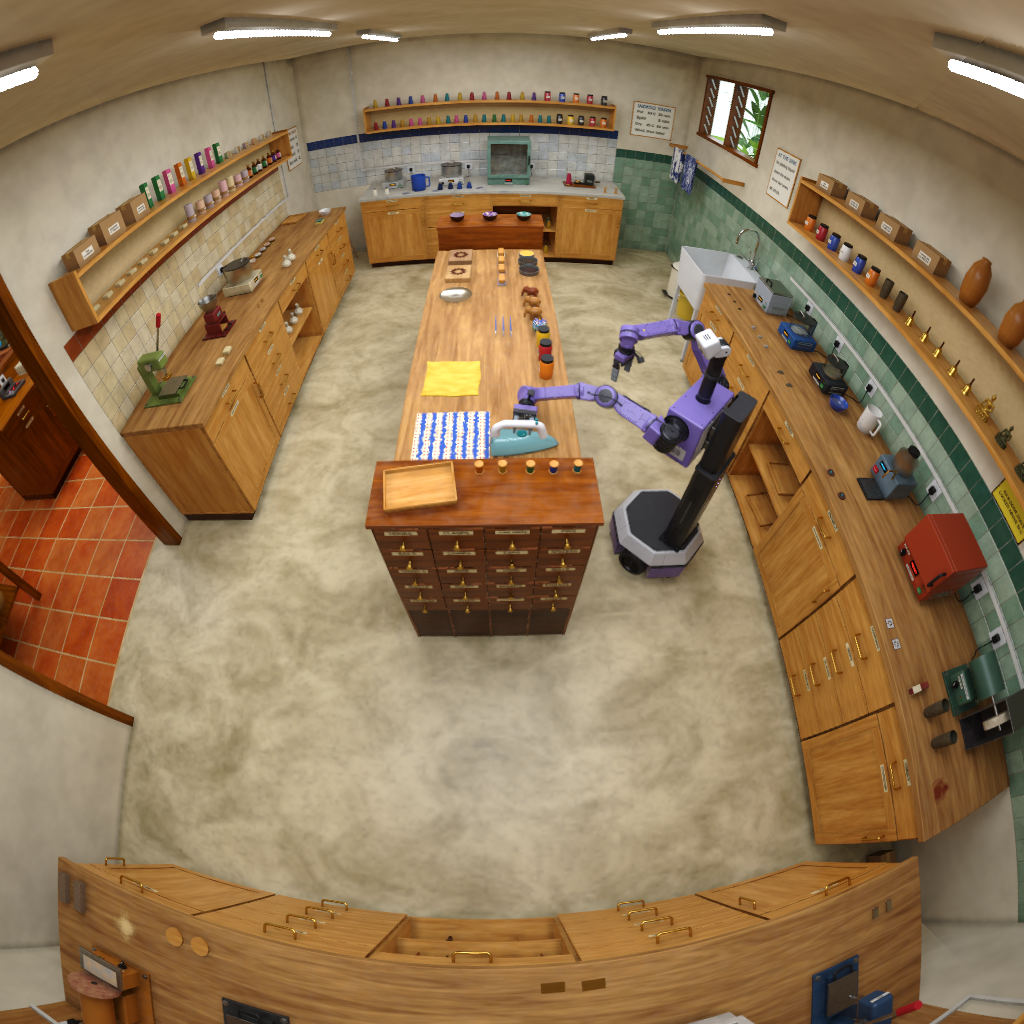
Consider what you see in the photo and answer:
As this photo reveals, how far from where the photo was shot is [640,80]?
337.9 centimetres

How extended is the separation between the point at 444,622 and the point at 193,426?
163.8 centimetres

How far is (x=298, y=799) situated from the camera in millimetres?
1817

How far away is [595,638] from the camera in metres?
2.356

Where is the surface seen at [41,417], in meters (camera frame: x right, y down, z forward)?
(-3.972, -0.798, 2.530)

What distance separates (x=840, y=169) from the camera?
1898 millimetres

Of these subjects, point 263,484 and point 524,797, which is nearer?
point 524,797

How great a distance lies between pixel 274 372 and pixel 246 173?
5.944 ft

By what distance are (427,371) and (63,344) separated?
1.933 metres

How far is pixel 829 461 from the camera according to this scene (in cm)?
193.2

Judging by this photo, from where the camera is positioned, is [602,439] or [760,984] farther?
[602,439]

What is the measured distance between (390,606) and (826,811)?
2.471 meters

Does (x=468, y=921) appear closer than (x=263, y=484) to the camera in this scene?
Yes

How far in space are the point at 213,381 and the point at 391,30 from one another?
2.924 meters

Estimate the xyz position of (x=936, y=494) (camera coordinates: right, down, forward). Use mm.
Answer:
(2082, -86, 1666)

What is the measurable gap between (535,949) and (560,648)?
1.447 m

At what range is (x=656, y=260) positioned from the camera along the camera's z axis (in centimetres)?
498.2

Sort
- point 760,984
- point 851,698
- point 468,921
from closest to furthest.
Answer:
point 760,984 → point 468,921 → point 851,698

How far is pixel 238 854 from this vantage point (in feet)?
5.268

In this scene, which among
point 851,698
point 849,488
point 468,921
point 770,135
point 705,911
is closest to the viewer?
point 705,911

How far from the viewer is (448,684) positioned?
7.231 ft

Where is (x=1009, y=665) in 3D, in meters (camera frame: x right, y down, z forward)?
(2.117, 0.653, 1.131)

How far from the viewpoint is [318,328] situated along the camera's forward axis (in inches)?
145.33
